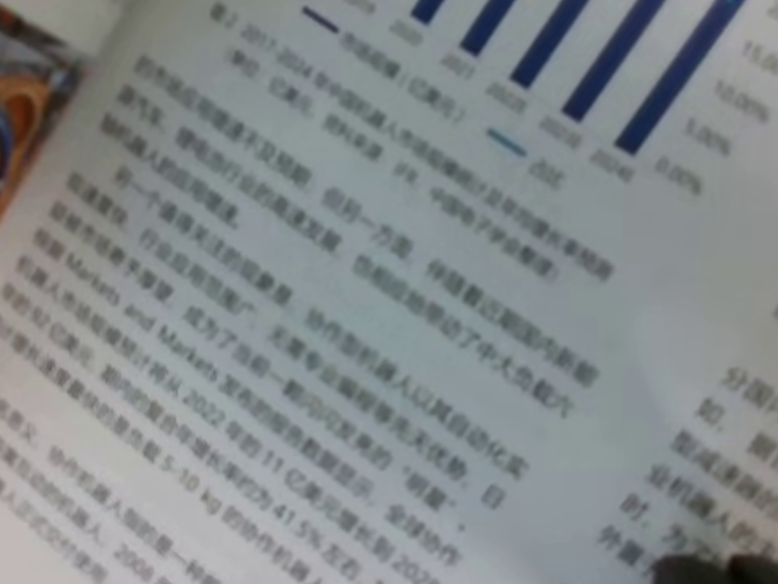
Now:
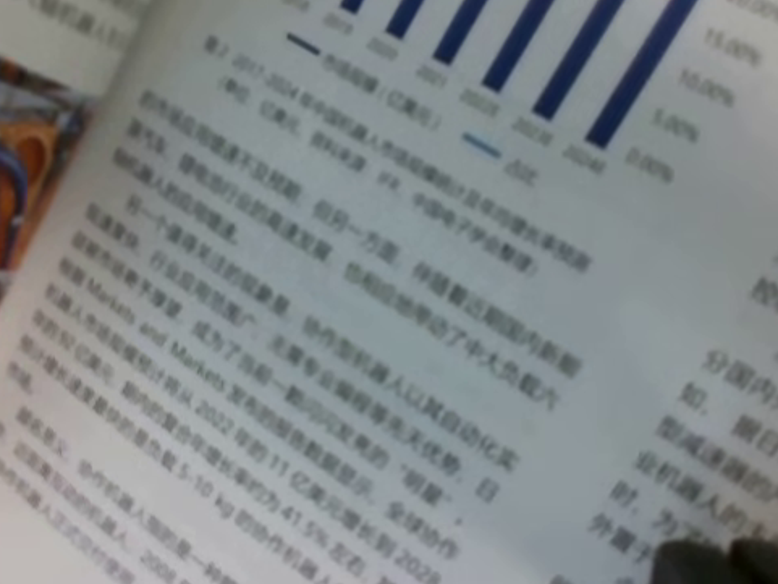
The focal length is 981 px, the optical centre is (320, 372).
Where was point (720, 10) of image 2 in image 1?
[759, 23]
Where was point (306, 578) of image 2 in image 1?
[296, 580]
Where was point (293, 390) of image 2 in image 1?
[292, 384]
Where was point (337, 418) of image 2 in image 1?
[338, 415]
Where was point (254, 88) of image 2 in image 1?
[264, 62]
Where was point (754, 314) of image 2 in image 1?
[775, 334]
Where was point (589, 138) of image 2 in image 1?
[618, 143]
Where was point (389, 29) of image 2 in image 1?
[414, 13]
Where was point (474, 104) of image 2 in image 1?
[501, 99]
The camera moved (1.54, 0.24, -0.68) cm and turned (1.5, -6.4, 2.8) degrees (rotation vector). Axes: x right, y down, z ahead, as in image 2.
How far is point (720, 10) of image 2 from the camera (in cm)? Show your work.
Match in image 1: (759, 23)
Lens distortion: small
With the camera's turn undone = (759, 23) rotated by (-1.5, 6.4, -2.8) degrees = (875, 8)
Shift in x = 875 - 720 = 155 px
Pixels from centre = 875 - 320 = 555 px
Depth = (focal length * move right - pixels from centre * move ahead) / shift = (981 * 1.54 - 555 * (-0.68)) / 155 = (1510.74 - (-377.4)) / 155 = 1888.14 / 155 = 12.2 cm
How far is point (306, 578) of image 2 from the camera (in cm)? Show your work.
Match in image 1: (296, 580)
Lens distortion: small
With the camera's turn undone = (296, 580) rotated by (-1.5, 6.4, -2.8) degrees = (417, 606)
Shift in x = 417 - 306 = 111 px
Pixels from centre = 417 - 320 = 97 px
Depth = (focal length * move right - pixels from centre * move ahead) / shift = (981 * 1.54 - 97 * (-0.68)) / 111 = (1510.74 - (-65.96)) / 111 = 1576.7 / 111 = 14.2 cm
